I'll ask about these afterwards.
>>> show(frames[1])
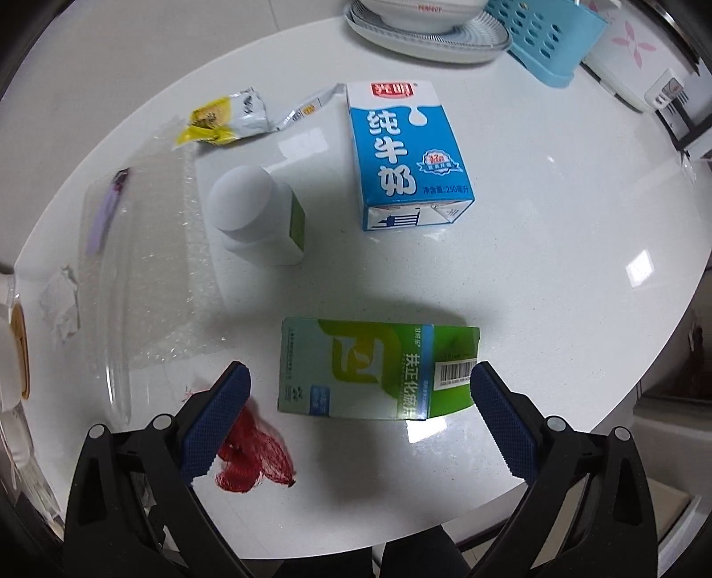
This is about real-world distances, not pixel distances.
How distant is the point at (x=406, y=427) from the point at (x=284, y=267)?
13.3 cm
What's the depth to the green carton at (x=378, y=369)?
12.2 cm
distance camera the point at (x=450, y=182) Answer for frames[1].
13.9 cm
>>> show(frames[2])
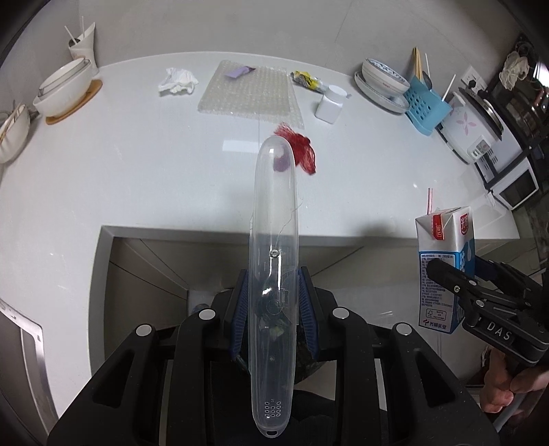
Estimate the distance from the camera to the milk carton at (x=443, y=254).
12.7 cm
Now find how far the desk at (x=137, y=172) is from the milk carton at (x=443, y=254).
34.9 cm
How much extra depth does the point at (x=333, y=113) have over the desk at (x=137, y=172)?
9.4 cm
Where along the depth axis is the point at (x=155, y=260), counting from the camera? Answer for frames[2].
41.8 cm
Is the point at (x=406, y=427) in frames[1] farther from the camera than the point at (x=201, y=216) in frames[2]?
No
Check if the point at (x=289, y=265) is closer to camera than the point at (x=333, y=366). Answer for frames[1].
No
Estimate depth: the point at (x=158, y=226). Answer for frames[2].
21.5 cm
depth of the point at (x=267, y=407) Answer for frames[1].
16.4 cm
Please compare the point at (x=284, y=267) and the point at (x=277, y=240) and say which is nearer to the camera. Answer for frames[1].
The point at (x=277, y=240)
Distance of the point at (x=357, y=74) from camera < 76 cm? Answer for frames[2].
Yes
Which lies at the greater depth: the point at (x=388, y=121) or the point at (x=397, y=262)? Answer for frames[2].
The point at (x=397, y=262)
